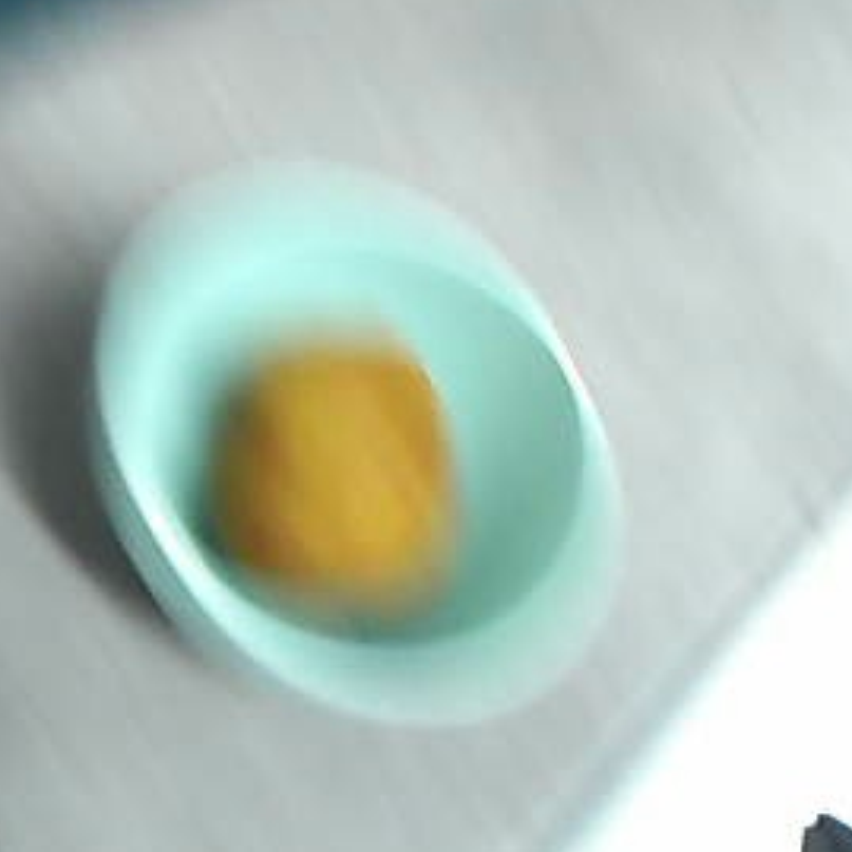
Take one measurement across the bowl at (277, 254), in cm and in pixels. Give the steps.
Physical span ≈ 12.5 cm
Edges: (93, 443), (606, 443)
Span in the image = 606 - 93 = 513 px
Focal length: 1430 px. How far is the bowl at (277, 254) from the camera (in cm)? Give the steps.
Distance = focal length * physical span / span in the image = 1430 * 12.5 / 513 = 34.8 cm
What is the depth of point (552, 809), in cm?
36.8
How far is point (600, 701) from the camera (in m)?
0.388
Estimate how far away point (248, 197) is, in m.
0.391
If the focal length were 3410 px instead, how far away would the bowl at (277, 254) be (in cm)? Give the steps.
Distance = focal length * physical span / span in the image = 3410 * 12.5 / 513 = 83.1 cm
